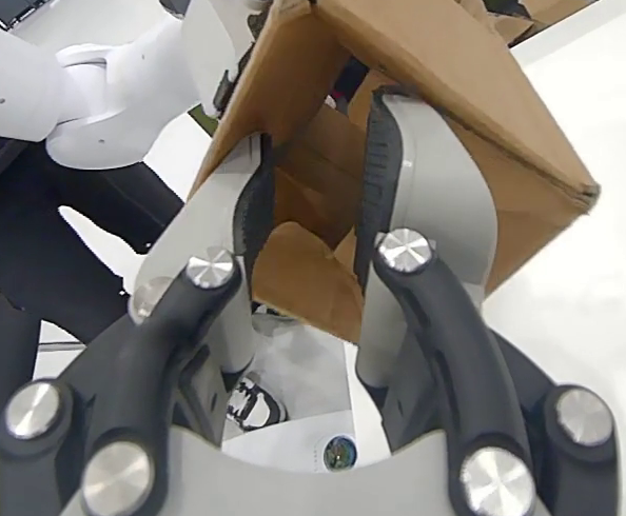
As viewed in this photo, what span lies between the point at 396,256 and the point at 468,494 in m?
0.034

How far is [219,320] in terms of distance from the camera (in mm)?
86

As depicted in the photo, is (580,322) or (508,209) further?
(580,322)

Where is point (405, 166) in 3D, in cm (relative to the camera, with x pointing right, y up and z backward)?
(1.6, 1.6, -8.7)

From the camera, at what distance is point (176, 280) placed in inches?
3.37

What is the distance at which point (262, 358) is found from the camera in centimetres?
136.8

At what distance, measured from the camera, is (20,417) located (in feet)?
0.238

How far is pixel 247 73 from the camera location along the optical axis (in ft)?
0.323

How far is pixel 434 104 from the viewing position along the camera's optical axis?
10.2 centimetres

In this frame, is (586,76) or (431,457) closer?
(431,457)

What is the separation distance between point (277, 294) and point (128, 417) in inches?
2.82

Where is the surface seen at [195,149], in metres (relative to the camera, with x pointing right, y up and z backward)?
(-0.525, 0.476, -2.200)

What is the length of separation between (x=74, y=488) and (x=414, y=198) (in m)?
0.064

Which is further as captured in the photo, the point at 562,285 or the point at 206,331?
the point at 562,285

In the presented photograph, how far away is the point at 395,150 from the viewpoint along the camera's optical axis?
9.1 cm

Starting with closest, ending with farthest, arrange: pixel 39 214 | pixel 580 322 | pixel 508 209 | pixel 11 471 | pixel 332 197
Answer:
pixel 11 471
pixel 508 209
pixel 332 197
pixel 580 322
pixel 39 214

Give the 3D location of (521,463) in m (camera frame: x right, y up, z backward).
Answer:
(0.024, -0.024, -0.064)

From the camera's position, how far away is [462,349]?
0.241 feet

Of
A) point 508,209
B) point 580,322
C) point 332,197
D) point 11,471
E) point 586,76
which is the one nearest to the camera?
point 11,471

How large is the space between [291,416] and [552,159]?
46.97 inches

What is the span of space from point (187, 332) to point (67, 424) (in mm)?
19

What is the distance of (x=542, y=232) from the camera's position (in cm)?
12.0

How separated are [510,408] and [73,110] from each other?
1.499ft
